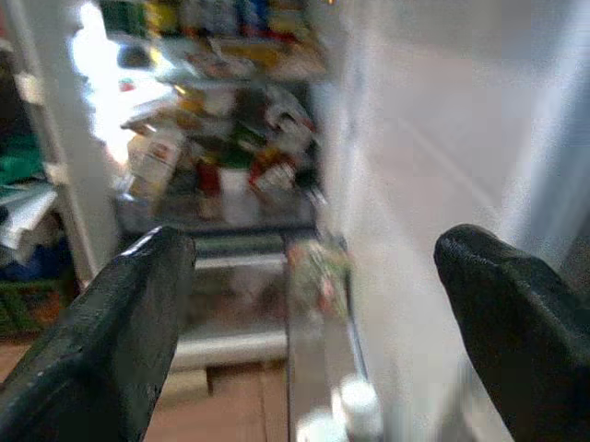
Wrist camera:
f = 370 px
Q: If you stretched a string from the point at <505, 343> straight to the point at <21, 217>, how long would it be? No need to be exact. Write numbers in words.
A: nine hundred twenty-eight millimetres
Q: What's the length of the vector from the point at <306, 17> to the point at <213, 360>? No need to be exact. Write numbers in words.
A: eight hundred sixty-four millimetres
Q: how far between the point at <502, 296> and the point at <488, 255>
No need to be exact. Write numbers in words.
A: ten millimetres
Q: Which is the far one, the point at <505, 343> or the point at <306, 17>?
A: the point at <306, 17>
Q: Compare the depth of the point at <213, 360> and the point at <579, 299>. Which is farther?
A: the point at <213, 360>
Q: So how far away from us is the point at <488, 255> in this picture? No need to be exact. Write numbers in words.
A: seventy-nine millimetres
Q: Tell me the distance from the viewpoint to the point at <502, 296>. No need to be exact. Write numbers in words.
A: seventy-two millimetres
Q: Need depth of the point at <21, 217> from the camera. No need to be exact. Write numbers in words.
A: seven hundred seventy-four millimetres
